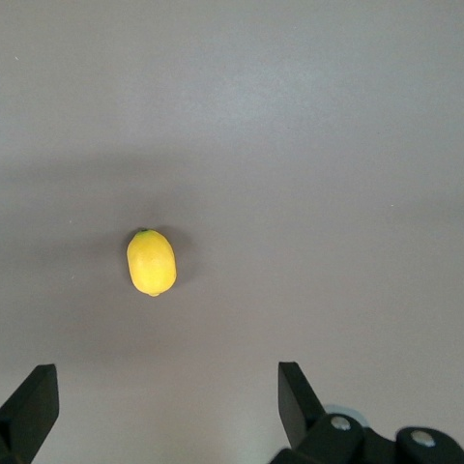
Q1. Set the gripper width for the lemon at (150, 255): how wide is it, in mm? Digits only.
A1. 60

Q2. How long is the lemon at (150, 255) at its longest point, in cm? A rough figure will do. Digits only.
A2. 9

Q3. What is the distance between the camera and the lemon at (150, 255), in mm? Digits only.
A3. 475

